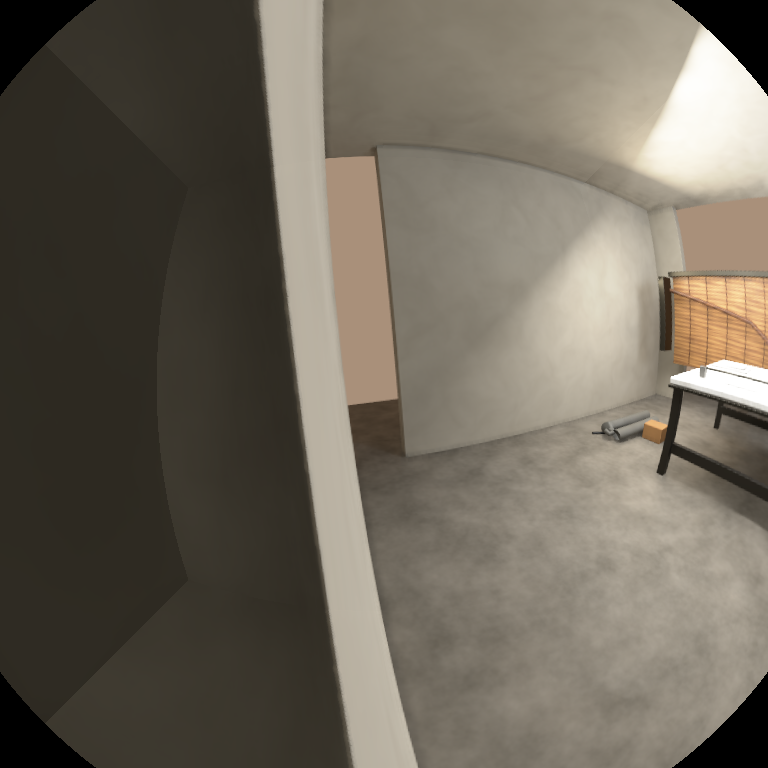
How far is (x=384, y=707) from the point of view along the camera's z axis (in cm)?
2.8

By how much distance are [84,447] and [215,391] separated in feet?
0.584

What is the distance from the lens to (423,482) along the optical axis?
6.460 feet

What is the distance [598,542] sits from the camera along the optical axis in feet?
3.459

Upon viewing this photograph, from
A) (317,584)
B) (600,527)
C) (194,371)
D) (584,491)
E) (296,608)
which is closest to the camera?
(194,371)

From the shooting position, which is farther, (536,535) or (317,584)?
(536,535)

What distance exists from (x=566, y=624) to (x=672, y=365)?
3931mm

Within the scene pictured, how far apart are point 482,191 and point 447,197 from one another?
35.8 cm

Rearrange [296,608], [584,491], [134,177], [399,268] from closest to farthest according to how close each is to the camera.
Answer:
[134,177]
[296,608]
[584,491]
[399,268]

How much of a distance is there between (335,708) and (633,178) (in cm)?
417.7

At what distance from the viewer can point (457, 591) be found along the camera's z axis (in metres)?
1.014

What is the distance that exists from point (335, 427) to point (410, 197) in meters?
2.408

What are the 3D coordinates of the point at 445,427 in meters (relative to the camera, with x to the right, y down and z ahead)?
(0.517, 0.366, 2.377)

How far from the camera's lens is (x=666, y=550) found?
0.787 meters

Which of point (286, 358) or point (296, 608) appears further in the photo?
point (286, 358)

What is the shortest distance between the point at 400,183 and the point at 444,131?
0.588 m

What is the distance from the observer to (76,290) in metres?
0.079

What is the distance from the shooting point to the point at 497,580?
1.029 metres

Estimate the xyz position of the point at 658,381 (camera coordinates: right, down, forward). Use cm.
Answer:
(395.2, -3.6, 283.5)

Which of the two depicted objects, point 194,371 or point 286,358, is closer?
point 194,371

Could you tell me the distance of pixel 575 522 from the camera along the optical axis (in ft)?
4.122

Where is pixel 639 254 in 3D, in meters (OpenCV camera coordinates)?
(3.259, -1.652, 2.400)

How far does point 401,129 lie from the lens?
1.592m
